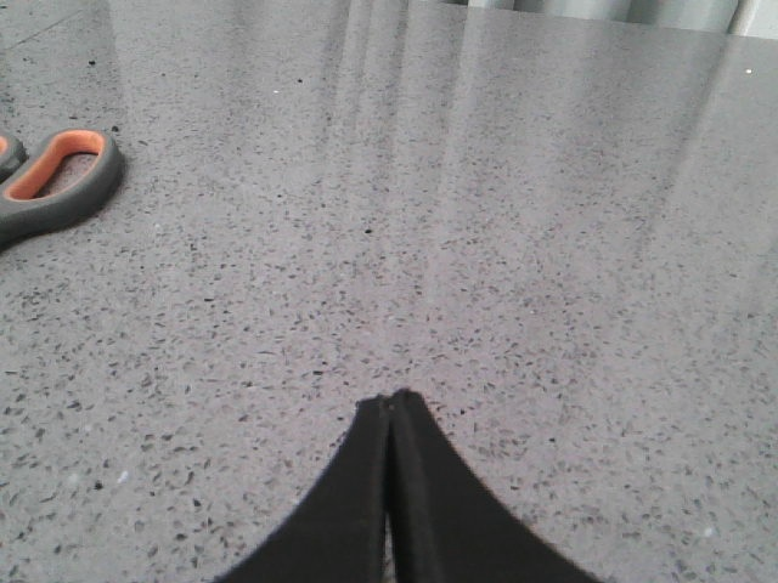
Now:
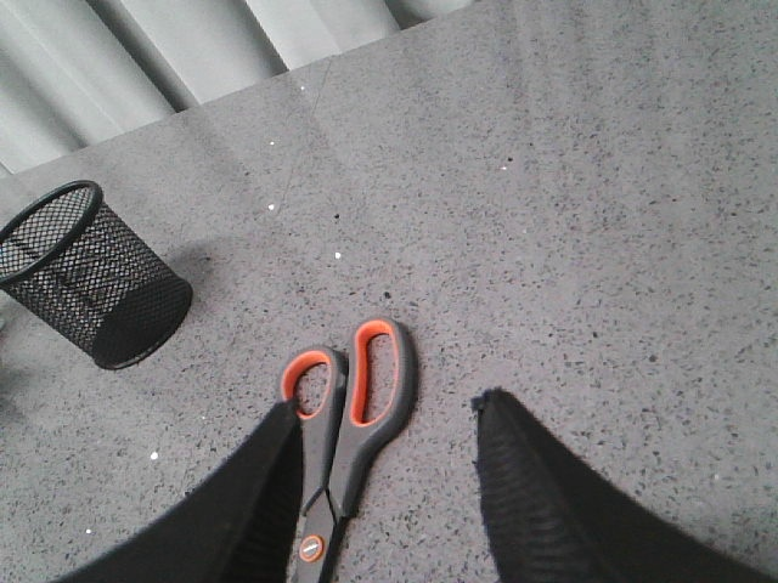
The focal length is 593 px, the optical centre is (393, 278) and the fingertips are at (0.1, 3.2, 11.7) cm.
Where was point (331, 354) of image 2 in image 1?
[12, 140]
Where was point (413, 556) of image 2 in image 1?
[14, 330]
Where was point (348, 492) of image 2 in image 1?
out of view
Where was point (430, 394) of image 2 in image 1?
[121, 208]
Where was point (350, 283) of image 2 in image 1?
[76, 111]
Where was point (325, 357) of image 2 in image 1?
[4, 141]
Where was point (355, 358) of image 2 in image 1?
[42, 153]
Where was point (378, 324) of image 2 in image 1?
[90, 136]
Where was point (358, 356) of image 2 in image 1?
[47, 153]
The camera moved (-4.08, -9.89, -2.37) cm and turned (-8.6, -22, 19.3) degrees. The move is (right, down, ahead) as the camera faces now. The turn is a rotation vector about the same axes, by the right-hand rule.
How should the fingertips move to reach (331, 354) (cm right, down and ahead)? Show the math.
In image 1: (12, 140)
Lens distortion: small
With the camera's turn undone = (12, 140) rotated by (8.6, 22, -19.3) degrees = (238, 157)
Disparity in y = 157 - 354 = -197 px
Pixels from centre = 157 - 278 = -121 px
Depth = (focal length · move down - pixels from centre · move ahead) / disparity = (593 · (-9.89) - (-121) · (-2.37)) / (-197) = (-5864.77 - 286.77) / (-197) = -6151.54 / (-197) = 31.2 cm
Right of the camera = (x - centre x) · depth / focal length = (331 - 393) · 31.2 / 593 = -3.3 cm
Down from the camera = (y - centre y) · depth / focal length = (354 - 278) · 31.2 / 593 = 4.0 cm
From the fingertips = (right, down, depth) - fingertips = (-3.3, 4.0, 31.2) - (0.1, 3.2, 11.7) = (-3.4, 0.8, 19.5) cm
Is that point where the fingertips would close? no
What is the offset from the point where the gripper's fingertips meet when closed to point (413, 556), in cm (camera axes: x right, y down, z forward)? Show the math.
In image 1: (14, 330)
Lens distortion: small
With the camera's turn undone = (14, 330) rotated by (8.6, 22, -19.3) degrees = (299, 310)
Disparity in y = 310 - 556 = -246 px
Pixels from centre = 310 - 278 = 32 px
Depth = (focal length · move down - pixels from centre · move ahead) / disparity = (593 · (-9.89) - 32 · (-2.37)) / (-246) = (-5864.77 - (-75.84)) / (-246) = -5788.93 / (-246) = 23.5 cm
Right of the camera = (x - centre x) · depth / focal length = (413 - 393) · 23.5 / 593 = 0.8 cm
Down from the camera = (y - centre y) · depth / focal length = (556 - 278) · 23.5 / 593 = 11.0 cm
From the fingertips = (right, down, depth) - fingertips = (0.8, 11.0, 23.5) - (0.1, 3.2, 11.7) = (0.7, 7.8, 11.8) cm
Is that point where the fingertips would close? no
